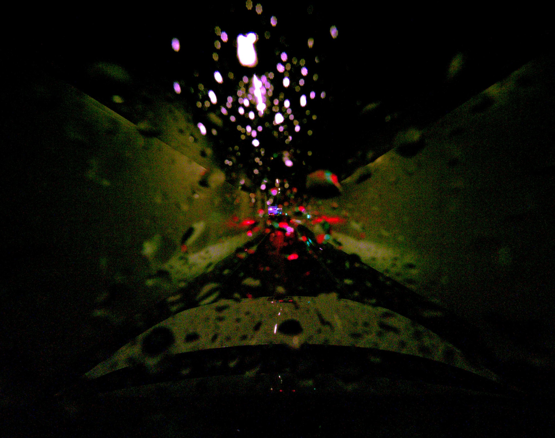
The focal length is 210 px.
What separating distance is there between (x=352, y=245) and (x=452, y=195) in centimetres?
489

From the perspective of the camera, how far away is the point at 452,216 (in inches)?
123

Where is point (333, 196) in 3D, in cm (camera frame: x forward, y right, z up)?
(1042, 264, 104)

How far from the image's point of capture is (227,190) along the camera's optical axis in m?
8.70

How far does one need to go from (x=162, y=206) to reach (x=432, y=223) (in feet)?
15.9

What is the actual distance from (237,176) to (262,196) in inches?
465

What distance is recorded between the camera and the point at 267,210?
1112 inches

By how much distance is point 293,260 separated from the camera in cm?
747

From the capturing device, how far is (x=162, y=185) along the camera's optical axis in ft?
13.1

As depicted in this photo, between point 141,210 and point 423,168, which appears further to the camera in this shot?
point 423,168

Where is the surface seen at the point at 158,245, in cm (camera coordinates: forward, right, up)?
(383, -226, -50)

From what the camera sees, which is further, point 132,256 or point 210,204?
point 210,204

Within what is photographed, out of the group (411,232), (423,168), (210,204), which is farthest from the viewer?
(210,204)

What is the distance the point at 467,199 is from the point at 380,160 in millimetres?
2739

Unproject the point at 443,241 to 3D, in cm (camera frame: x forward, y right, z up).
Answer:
(330, 257, -38)

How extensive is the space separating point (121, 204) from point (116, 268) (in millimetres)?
891

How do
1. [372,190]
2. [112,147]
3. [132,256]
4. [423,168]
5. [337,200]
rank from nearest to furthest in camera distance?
[112,147], [132,256], [423,168], [372,190], [337,200]

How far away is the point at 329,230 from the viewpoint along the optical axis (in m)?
11.7

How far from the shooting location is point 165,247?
4.01 metres

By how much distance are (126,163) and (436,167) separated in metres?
4.86

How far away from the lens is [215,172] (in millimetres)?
7214

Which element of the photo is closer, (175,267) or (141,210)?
(141,210)

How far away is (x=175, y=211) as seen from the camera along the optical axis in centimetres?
443
